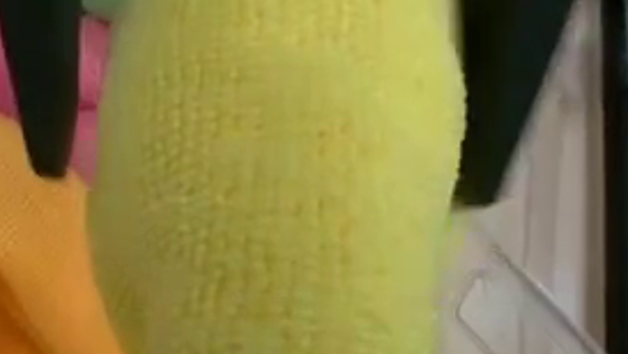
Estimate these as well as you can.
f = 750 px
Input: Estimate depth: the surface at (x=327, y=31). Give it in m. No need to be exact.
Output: 0.09 m
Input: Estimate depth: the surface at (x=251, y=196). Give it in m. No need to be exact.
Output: 0.08 m
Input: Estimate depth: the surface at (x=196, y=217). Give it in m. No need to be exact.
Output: 0.08 m
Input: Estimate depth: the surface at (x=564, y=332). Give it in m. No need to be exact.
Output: 0.43 m
